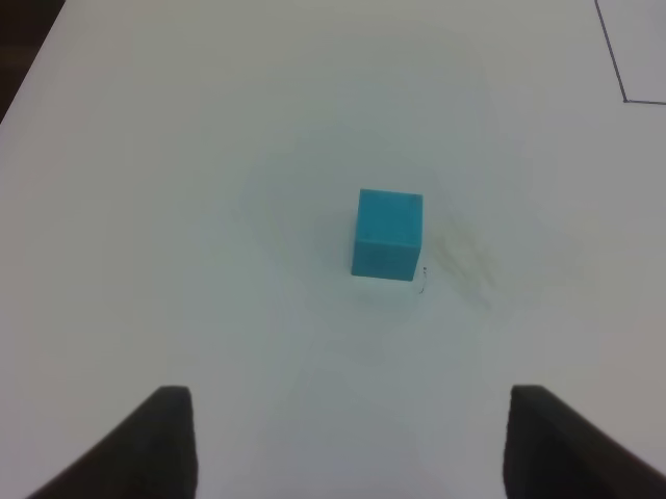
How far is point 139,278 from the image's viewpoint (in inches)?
15.56

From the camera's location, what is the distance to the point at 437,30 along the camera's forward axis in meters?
0.525

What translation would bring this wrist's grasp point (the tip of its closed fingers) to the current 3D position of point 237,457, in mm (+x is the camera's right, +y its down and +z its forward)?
(-21, 5, -14)

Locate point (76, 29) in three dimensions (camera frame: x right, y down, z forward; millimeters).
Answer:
(-212, -181, 514)

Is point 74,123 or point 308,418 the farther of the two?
point 74,123

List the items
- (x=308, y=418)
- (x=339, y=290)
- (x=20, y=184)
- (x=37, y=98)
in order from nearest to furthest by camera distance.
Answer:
(x=308, y=418) < (x=339, y=290) < (x=20, y=184) < (x=37, y=98)

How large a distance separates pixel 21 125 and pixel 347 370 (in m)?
0.297

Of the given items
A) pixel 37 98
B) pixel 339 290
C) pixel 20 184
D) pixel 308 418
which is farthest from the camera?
pixel 37 98

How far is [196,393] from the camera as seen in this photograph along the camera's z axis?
357mm

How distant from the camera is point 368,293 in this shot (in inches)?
15.51

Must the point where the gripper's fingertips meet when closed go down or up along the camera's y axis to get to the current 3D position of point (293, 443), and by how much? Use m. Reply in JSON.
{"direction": "down", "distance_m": 0.073}

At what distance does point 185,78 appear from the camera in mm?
488

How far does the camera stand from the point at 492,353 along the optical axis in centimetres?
37.5

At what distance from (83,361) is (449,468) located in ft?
1.024

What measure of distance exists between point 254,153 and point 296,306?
0.126 m

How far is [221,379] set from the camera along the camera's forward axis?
362 mm

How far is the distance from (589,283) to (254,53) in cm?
30.6

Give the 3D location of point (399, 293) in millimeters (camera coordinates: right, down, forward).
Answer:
(38, 25, 394)

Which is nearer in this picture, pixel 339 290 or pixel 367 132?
pixel 339 290

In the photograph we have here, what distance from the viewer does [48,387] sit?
0.357 meters

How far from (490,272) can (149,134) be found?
259mm

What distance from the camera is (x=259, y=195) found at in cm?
43.2

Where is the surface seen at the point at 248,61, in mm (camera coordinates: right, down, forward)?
(-71, -151, 500)

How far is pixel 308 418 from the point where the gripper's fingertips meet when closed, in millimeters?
237

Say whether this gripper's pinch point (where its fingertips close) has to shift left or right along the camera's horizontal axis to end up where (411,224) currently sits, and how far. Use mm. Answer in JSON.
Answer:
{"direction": "right", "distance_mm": 39}

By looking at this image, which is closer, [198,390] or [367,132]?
[198,390]

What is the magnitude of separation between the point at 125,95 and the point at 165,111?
0.036 metres
